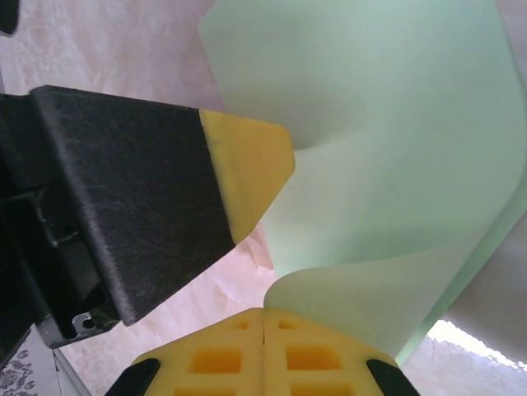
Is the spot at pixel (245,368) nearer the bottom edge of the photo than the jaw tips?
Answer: yes
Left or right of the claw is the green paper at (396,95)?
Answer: right
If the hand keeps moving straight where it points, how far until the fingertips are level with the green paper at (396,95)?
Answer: roughly 1.1 in
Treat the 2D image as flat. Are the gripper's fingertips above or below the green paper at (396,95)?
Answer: below
